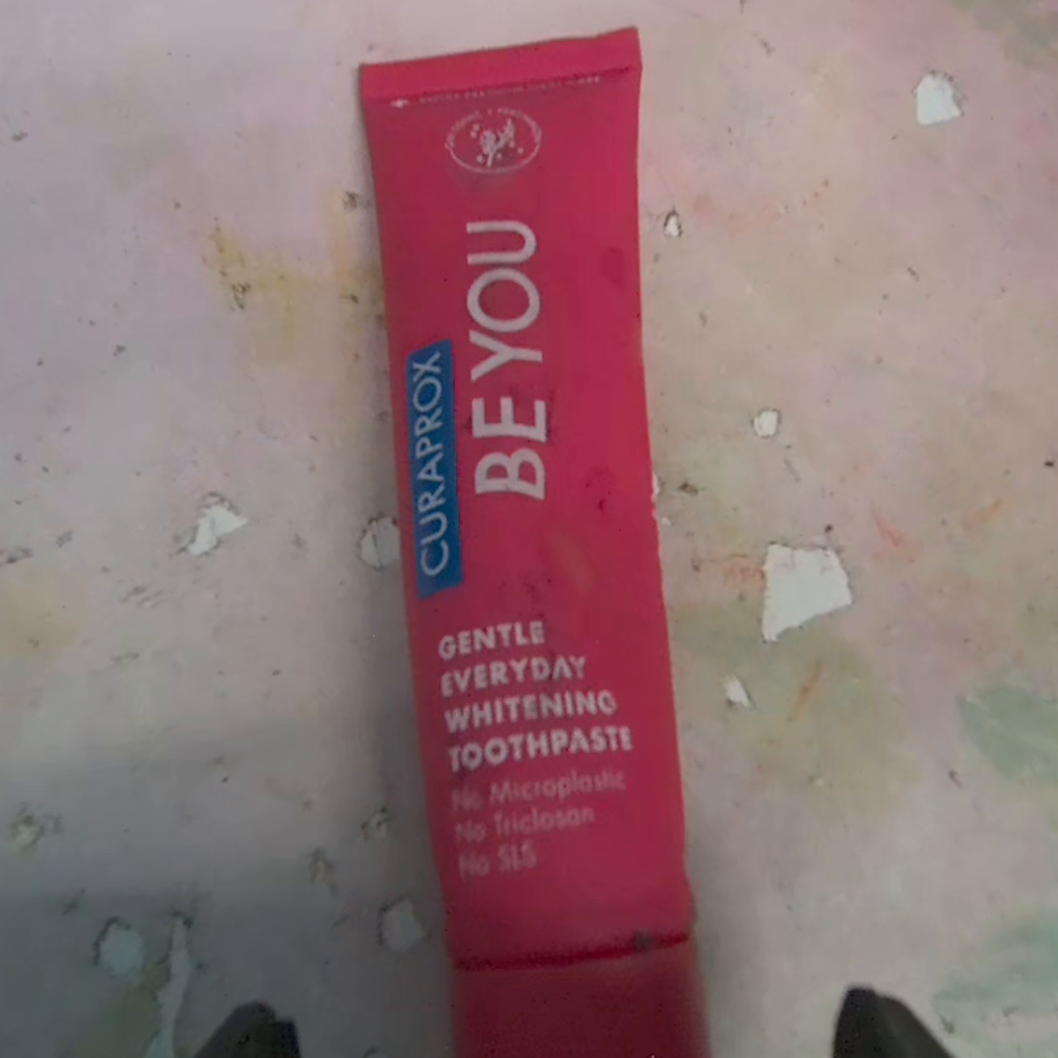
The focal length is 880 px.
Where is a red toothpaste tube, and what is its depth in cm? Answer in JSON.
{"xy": [500, 134], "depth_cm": 12.8}
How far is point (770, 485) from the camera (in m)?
0.136
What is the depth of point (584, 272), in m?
0.121
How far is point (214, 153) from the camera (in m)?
0.137
